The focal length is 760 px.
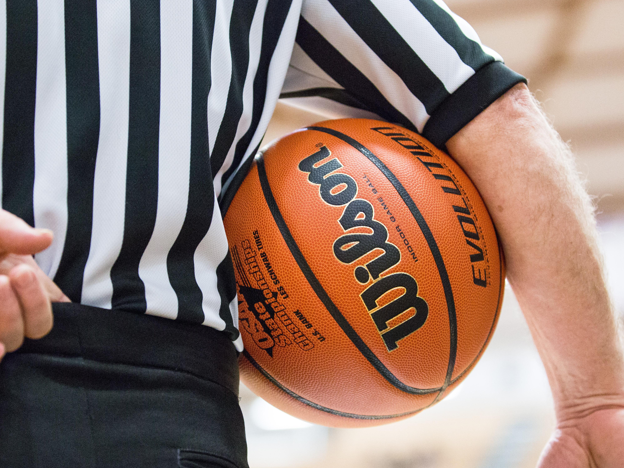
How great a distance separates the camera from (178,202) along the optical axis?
0.94m

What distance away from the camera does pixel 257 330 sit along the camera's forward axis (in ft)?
3.86

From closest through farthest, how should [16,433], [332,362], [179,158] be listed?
[16,433] → [179,158] → [332,362]

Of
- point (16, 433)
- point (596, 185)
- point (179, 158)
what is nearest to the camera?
point (16, 433)

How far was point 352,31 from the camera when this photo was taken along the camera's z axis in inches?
47.2

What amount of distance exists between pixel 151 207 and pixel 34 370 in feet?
0.78

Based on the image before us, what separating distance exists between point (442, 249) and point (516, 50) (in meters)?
5.67

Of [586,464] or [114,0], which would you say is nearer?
[114,0]

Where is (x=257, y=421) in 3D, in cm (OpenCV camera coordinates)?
(-77, 268, 1074)

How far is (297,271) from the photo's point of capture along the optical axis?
117 cm

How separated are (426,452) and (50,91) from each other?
9625 mm

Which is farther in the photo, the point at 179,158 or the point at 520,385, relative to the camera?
the point at 520,385

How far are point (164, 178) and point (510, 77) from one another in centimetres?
59

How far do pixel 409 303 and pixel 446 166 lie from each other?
24cm

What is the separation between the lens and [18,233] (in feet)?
2.40

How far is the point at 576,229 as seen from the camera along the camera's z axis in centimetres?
124

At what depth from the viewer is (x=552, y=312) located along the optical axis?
1277 mm

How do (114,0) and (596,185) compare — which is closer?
(114,0)

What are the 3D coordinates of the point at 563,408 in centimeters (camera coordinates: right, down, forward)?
(45, 31, 136)

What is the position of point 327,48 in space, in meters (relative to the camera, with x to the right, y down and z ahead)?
(0.02, -0.30, 1.24)

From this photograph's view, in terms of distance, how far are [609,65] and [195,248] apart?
20.7 feet

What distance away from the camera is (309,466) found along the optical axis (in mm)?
10149

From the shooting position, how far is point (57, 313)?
0.83 meters
